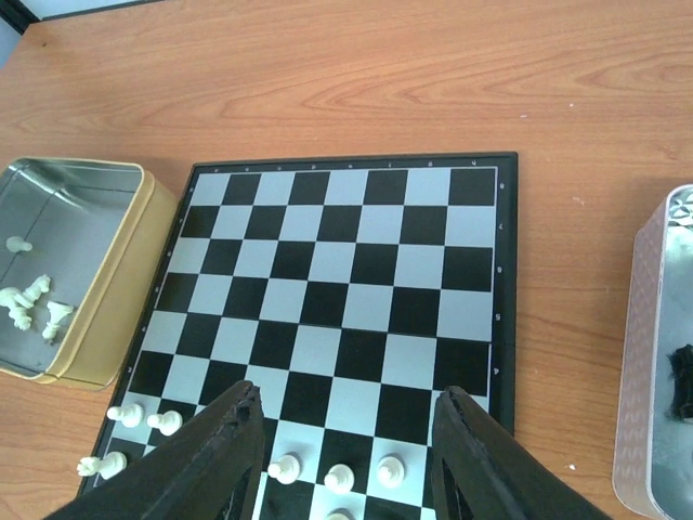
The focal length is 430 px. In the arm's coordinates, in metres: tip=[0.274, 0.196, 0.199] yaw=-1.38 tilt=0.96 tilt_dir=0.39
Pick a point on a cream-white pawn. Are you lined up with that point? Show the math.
Cream-white pawn: at (114, 463)
Where the gripper would land, going straight down: (438, 441)
Offset right in the image ≈ -0.214 m
Offset up in the image ≈ -0.014 m
Image right, in the arm's axes = (cos(yaw), sin(yaw)) = (cos(-1.38), sin(-1.38)) = (0.190, -0.982)
Image up, in the arm's axes = (-sin(yaw), cos(yaw)) = (0.982, 0.190)
Move = offset right × image right + offset up × image up = -0.214 × (0.190, -0.982) + (-0.014) × (0.982, 0.190) = (-0.054, 0.207) m
Target = tip + move = (0.274, 0.196) + (-0.054, 0.207) = (0.220, 0.403) m
Length of the move = √((-0.054)² + 0.207²) = 0.214 m
Lined up (within 0.02 m)? 0.214 ≥ 0.02, so no
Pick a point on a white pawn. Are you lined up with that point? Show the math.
White pawn: at (285, 470)
Where the gripper would land, going straight down: (438, 441)
Offset right in the image ≈ -0.089 m
Offset up in the image ≈ -0.016 m
Image right, in the arm's axes = (cos(yaw), sin(yaw)) = (cos(-1.38), sin(-1.38)) = (0.190, -0.982)
Image up, in the arm's axes = (-sin(yaw), cos(yaw)) = (0.982, 0.190)
Move = offset right × image right + offset up × image up = -0.089 × (0.190, -0.982) + (-0.016) × (0.982, 0.190) = (-0.033, 0.084) m
Target = tip + move = (0.274, 0.196) + (-0.033, 0.084) = (0.241, 0.280) m
Length of the move = √((-0.033)² + 0.084²) = 0.090 m
Lined up (within 0.02 m)? 0.090 ≥ 0.02, so no
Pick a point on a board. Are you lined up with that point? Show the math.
Board: at (344, 284)
Where the gripper would land, going straight down: (438, 441)
Offset right in the image ≈ -0.054 m
Offset up in the image ≈ 0.102 m
Image right, in the arm's axes = (cos(yaw), sin(yaw)) = (cos(-1.38), sin(-1.38)) = (0.190, -0.982)
Image up, in the arm's axes = (-sin(yaw), cos(yaw)) = (0.982, 0.190)
Move = offset right × image right + offset up × image up = -0.054 × (0.190, -0.982) + 0.102 × (0.982, 0.190) = (0.090, 0.072) m
Target = tip + move = (0.274, 0.196) + (0.090, 0.072) = (0.364, 0.268) m
Length of the move = √(0.090² + 0.072²) = 0.115 m
Lined up (within 0.02 m)? 0.115 ≥ 0.02, so no
